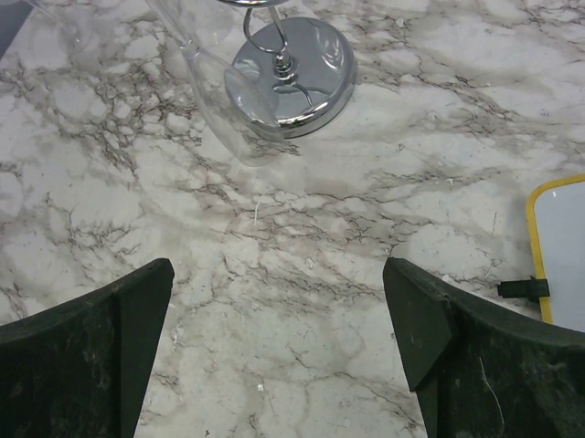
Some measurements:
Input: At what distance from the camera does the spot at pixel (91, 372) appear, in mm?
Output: The camera is 88 mm from the spot at pixel (91, 372).
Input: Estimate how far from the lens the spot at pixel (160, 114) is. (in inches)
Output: I'd estimate 17.7 in.
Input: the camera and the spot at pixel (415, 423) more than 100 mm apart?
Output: yes
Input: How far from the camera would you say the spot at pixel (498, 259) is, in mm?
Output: I'd estimate 304 mm.
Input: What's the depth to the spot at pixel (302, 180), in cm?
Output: Roughly 37.3 cm from the viewpoint.
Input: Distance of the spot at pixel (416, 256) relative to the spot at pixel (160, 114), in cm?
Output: 34.7 cm
